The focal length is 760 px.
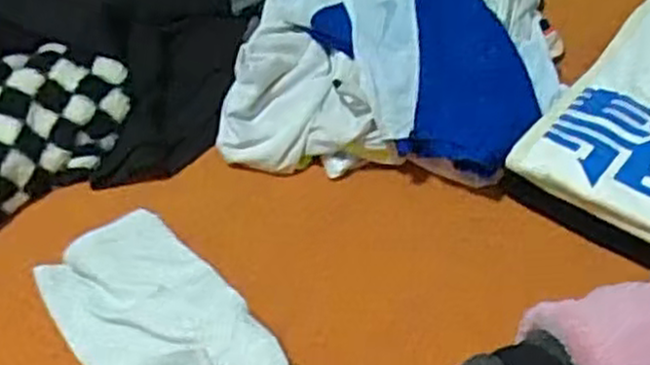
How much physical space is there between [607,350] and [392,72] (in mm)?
501

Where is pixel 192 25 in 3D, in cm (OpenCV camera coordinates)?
(-15.4, -18.1, 92.2)

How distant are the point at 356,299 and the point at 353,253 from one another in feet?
0.167

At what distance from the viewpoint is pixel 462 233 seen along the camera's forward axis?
2.549ft

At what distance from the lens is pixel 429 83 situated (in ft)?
2.624

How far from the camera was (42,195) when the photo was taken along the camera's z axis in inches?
31.68

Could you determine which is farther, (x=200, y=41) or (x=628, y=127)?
(x=200, y=41)

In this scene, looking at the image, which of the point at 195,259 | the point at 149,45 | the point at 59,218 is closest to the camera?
the point at 195,259

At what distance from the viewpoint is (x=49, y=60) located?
0.823 meters

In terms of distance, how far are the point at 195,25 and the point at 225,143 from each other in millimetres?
179

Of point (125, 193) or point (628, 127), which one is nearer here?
point (628, 127)

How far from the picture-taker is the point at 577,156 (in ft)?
2.361

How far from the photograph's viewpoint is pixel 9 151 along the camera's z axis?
77.3 centimetres

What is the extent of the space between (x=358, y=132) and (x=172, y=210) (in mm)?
212

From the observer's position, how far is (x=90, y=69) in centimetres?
83.7

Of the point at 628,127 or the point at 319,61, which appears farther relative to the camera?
the point at 319,61

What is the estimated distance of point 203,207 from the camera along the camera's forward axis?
32.02 inches

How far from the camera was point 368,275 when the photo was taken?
2.644ft

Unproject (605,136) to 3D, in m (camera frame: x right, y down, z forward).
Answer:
(0.268, -0.043, 0.728)

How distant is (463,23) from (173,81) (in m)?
0.327

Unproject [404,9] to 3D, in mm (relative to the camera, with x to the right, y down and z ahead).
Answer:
(86, -184, 840)

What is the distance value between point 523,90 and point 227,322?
1.375 ft

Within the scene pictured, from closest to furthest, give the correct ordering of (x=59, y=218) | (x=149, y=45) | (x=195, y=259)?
1. (x=195, y=259)
2. (x=59, y=218)
3. (x=149, y=45)
